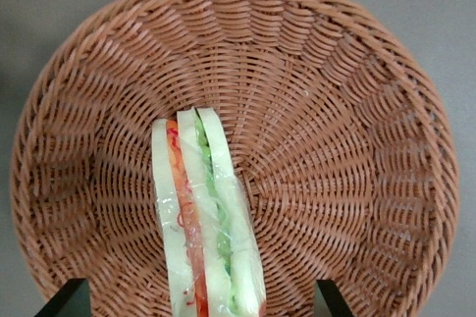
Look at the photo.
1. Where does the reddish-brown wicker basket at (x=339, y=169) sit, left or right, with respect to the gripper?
My answer: right.
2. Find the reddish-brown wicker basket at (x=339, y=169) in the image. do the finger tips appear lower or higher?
The finger tips are lower in the image.
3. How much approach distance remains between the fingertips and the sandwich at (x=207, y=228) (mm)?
Close to 52 mm.
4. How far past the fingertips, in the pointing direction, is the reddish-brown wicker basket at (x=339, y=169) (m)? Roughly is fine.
I'd say 0.12 m.
